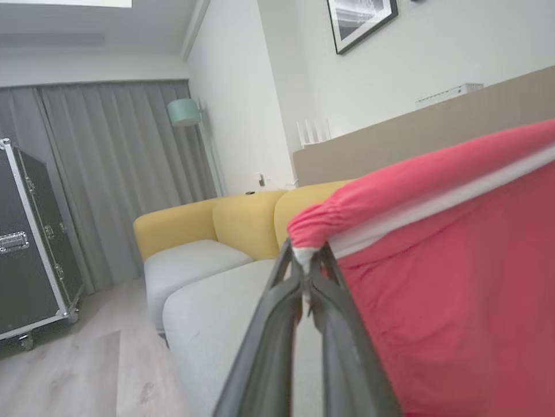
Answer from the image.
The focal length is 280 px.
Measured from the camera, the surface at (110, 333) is 71 inches away.
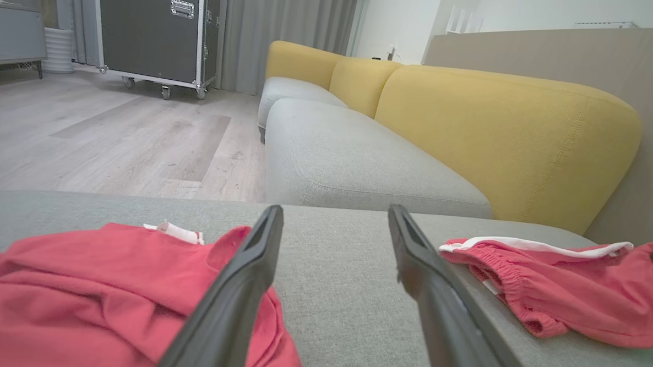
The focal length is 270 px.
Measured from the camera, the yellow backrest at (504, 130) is 30 inches away.
